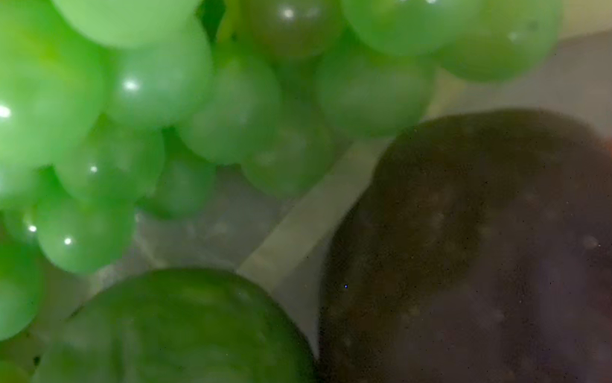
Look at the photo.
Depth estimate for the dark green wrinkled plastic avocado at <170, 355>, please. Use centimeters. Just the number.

7.4

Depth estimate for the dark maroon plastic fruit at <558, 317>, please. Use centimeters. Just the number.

6.1

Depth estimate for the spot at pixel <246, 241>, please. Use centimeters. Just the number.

11.4

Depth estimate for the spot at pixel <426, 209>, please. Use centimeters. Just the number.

7.1

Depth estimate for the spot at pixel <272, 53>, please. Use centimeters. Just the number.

8.1

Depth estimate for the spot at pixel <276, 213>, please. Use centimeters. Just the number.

11.4

